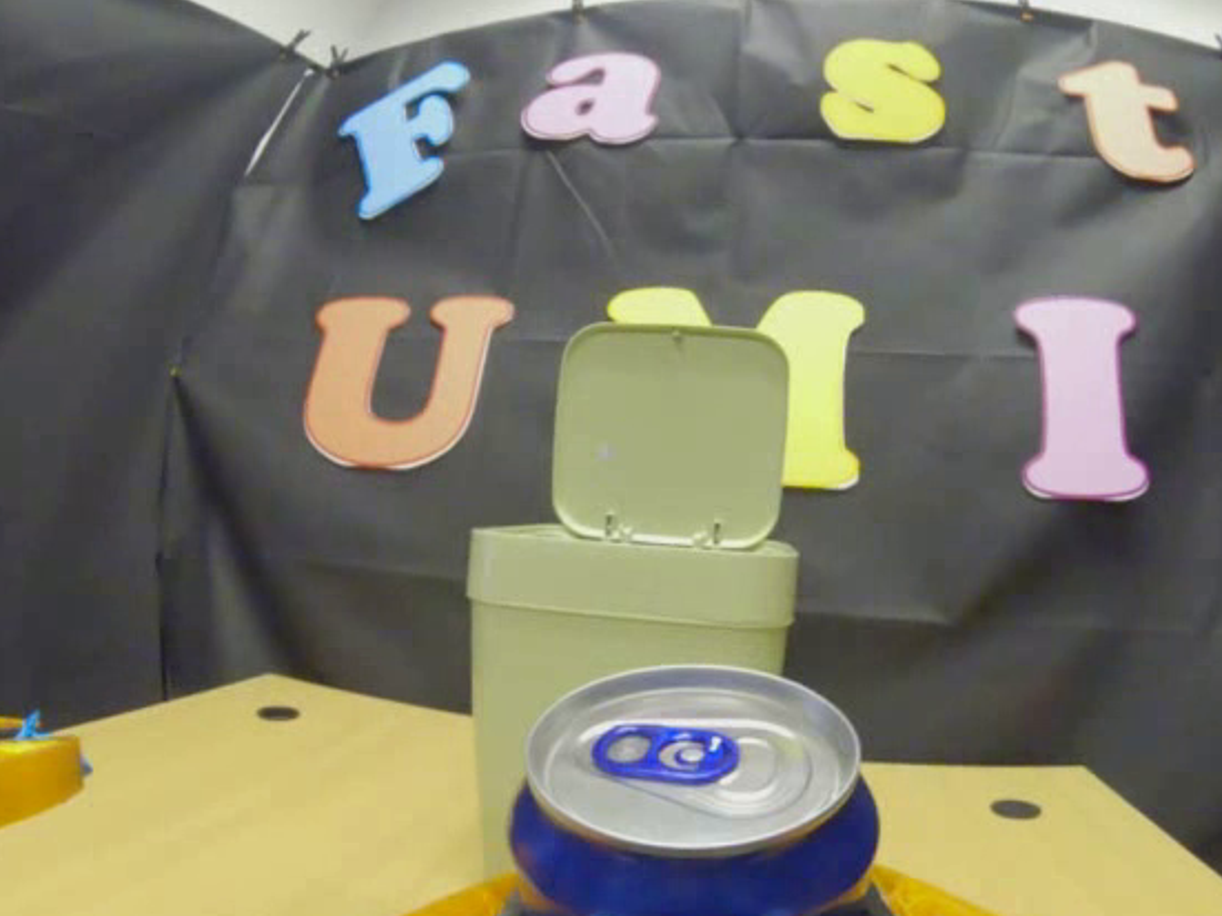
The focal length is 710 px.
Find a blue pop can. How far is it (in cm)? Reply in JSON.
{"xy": [690, 821], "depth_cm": 10.0}
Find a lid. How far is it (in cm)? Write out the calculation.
Position in the image: (670, 389)
Edge pixels: (554, 429), (784, 440)
Size in pixels = sqrt((784 - 554)**2 + (440 - 429)**2) = 230 px
True size ~ 19.1 cm
Distance from the camera = focal length * true size / size in pixels = 710 * 19.1 / 230 = 59.0 cm
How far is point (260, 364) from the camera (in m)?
0.92
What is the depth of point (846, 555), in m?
0.87
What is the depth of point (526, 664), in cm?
41.0
